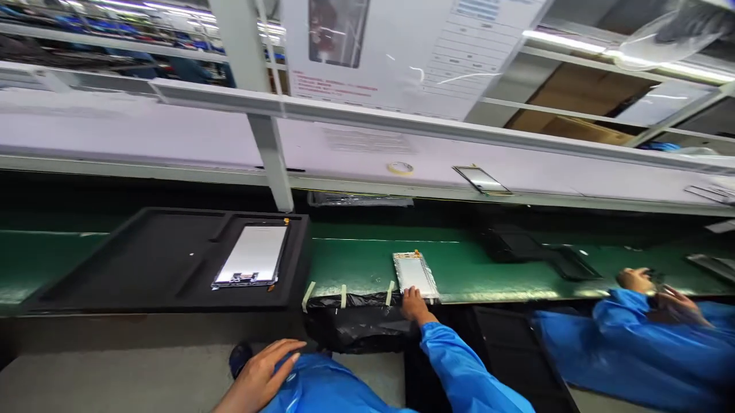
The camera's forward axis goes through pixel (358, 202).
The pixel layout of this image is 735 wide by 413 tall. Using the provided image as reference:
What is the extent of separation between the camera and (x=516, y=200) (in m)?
0.617

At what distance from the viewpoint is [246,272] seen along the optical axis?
135.5 centimetres

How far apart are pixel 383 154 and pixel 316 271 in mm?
701

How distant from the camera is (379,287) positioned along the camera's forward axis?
714 millimetres

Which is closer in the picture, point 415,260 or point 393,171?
point 393,171

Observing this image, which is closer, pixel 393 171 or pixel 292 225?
pixel 292 225

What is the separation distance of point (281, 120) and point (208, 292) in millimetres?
684

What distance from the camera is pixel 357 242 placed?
873 mm

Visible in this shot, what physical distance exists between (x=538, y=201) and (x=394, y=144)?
0.612 metres

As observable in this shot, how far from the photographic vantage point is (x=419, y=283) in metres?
0.720

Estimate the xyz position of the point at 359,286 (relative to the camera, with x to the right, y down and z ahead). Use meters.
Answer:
(0.002, 0.440, 0.706)

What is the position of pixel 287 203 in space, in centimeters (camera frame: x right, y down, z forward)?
(-21.4, 0.1, 53.5)

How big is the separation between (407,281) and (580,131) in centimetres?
273.2

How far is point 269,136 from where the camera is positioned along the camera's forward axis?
345mm

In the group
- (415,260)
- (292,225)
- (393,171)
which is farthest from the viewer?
(415,260)

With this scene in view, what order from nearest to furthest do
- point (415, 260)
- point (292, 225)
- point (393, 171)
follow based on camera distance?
point (292, 225)
point (393, 171)
point (415, 260)

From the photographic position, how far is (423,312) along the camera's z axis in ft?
1.751

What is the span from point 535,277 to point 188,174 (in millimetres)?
1534

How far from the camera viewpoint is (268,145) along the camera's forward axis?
36.4 centimetres

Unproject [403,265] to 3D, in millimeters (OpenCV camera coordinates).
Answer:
(191, 363, 777)

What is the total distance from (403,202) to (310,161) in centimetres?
61.3

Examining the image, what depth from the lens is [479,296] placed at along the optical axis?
751 mm
